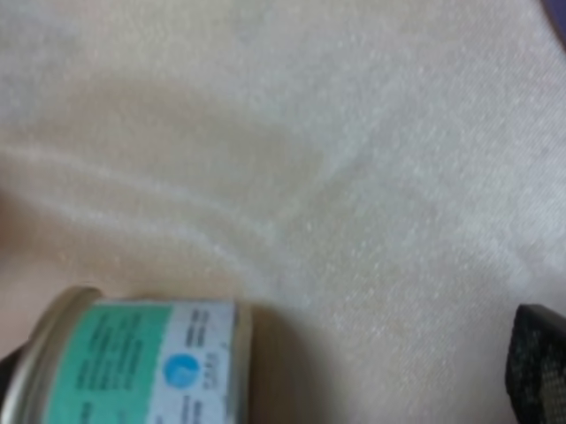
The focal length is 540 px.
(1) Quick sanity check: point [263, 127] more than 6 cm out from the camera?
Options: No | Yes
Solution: Yes
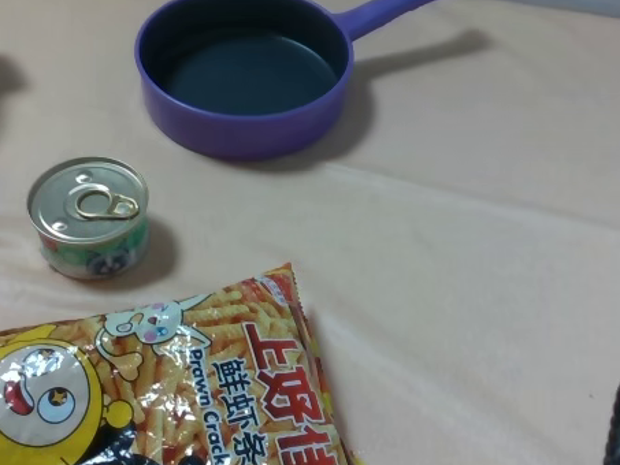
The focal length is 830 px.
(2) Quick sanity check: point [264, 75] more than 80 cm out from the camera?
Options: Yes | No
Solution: No
